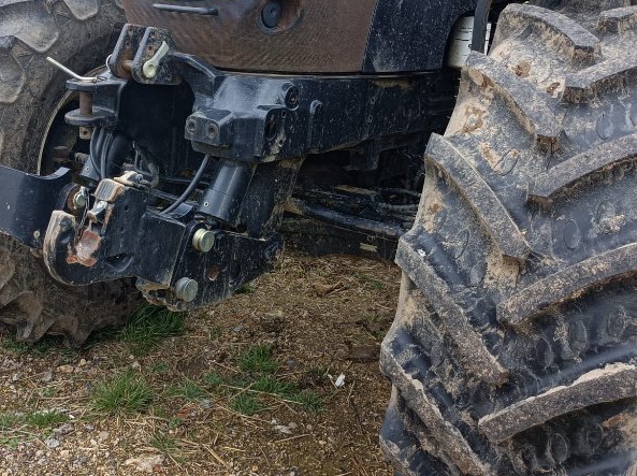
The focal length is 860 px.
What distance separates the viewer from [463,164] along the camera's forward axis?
73.9 inches

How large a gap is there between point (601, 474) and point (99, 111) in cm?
169

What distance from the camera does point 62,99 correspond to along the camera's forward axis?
10.3ft

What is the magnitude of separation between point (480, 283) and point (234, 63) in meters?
0.98

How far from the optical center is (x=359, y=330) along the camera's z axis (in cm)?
396

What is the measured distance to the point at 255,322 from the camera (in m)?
3.99

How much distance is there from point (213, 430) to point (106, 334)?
2.87 ft

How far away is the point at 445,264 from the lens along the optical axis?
6.13ft

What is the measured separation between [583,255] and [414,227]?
37 cm

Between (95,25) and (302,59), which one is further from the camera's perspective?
(95,25)

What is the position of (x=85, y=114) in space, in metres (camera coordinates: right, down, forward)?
(-0.72, -0.38, 2.60)

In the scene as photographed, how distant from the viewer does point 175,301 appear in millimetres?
2521

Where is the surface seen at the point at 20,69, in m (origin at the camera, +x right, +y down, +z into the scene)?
(-1.08, -0.61, 3.03)

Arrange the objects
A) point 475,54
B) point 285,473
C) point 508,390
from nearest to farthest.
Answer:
point 508,390 < point 475,54 < point 285,473

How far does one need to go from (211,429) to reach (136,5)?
151 centimetres

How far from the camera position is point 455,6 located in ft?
8.86

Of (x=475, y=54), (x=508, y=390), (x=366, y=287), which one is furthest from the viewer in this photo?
(x=366, y=287)

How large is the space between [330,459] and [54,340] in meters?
1.41

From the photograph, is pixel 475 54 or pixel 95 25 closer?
pixel 475 54

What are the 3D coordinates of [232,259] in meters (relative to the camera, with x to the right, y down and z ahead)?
(-0.25, 0.06, 2.50)

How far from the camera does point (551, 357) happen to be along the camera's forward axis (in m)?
1.75

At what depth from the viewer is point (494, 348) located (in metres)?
1.78
